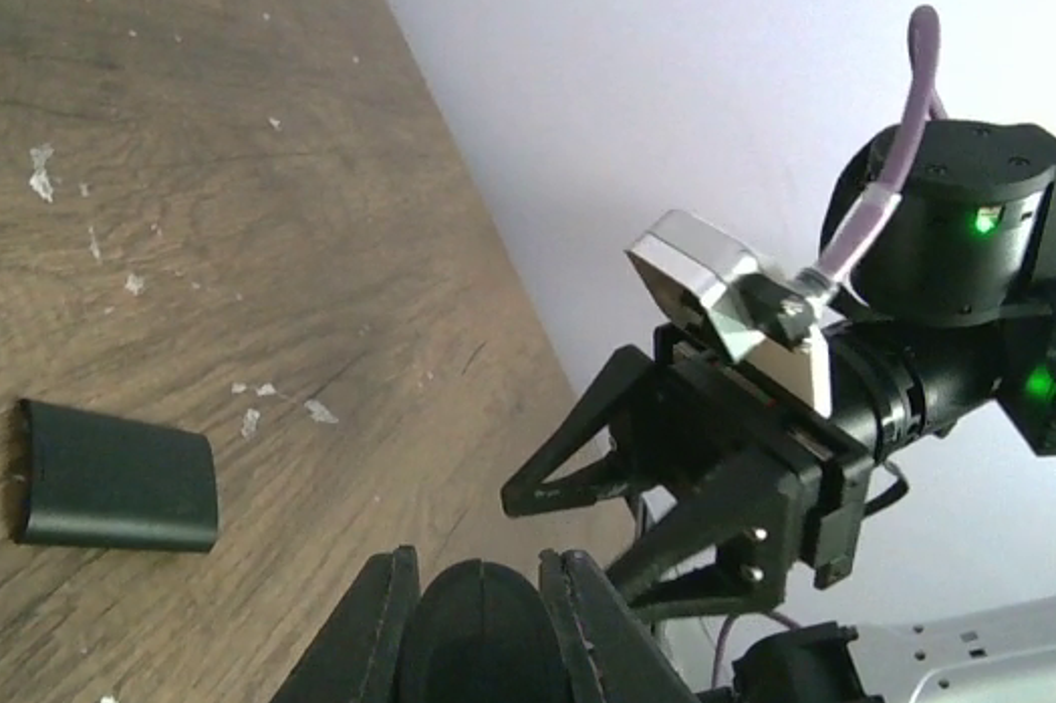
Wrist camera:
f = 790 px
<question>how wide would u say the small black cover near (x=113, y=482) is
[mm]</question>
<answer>37 millimetres, roughly.</answer>
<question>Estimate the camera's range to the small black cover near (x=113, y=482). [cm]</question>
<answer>It's about 22.2 centimetres away.</answer>
